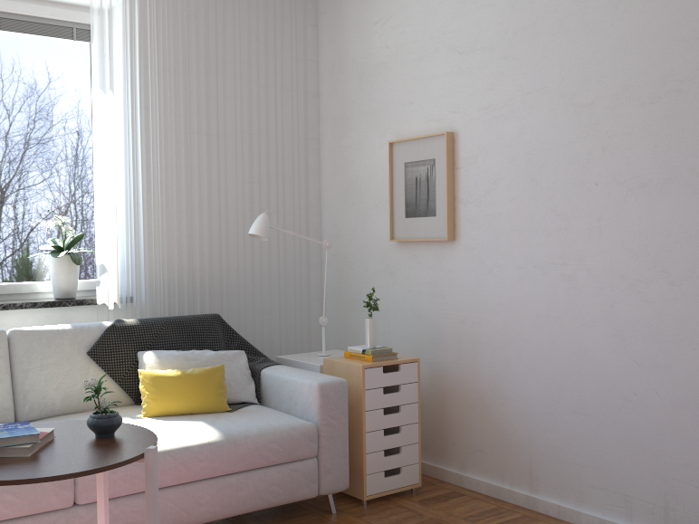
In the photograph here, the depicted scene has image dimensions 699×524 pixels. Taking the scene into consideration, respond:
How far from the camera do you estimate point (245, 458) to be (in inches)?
125

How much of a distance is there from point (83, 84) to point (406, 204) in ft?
5.92

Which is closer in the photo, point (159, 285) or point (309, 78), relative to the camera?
point (159, 285)

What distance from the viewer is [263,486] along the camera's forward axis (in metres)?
3.24

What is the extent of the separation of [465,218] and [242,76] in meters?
1.50

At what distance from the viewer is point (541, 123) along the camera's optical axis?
350 centimetres

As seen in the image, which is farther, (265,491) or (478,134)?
(478,134)

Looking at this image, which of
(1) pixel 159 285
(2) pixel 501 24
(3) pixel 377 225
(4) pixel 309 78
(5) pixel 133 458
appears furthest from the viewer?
(4) pixel 309 78

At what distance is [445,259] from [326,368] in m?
0.80

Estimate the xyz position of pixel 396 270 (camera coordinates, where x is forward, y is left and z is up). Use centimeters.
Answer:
(428, -25, -4)

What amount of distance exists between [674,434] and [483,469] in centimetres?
102

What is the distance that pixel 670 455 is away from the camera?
10.1ft

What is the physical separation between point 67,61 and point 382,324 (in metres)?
2.16

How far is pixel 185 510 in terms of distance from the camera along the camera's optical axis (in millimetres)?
3024

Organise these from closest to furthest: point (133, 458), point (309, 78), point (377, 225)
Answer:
point (133, 458) < point (377, 225) < point (309, 78)

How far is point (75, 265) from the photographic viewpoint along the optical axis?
12.9 ft

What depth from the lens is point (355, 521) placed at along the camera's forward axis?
3.43 metres

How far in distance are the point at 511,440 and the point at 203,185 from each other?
79.8 inches

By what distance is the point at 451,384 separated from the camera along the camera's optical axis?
3.98m

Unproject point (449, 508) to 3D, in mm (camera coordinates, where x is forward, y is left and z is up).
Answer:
(3602, -446, -1100)

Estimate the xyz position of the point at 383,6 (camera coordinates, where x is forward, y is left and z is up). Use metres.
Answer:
(4.31, -0.18, 1.36)

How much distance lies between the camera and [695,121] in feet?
9.71

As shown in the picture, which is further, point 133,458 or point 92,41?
point 92,41
